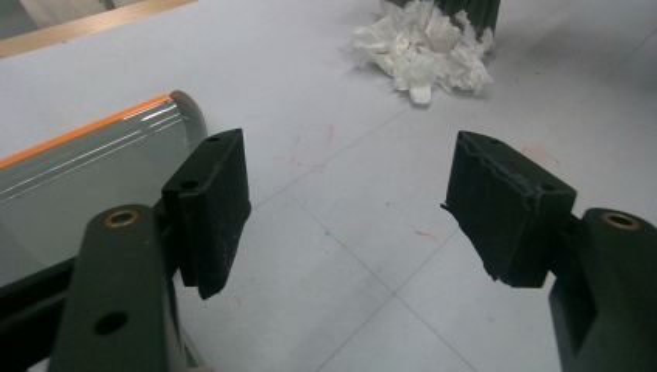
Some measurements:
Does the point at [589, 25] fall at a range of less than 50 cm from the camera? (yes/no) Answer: Yes.
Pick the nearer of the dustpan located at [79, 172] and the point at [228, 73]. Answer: The dustpan located at [79, 172].
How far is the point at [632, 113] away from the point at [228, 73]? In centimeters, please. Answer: Around 33.6 cm.
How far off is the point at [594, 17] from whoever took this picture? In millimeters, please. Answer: Around 374 mm.
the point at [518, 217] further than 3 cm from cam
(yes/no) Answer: Yes.
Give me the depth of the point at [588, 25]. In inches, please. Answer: Around 14.3 in.
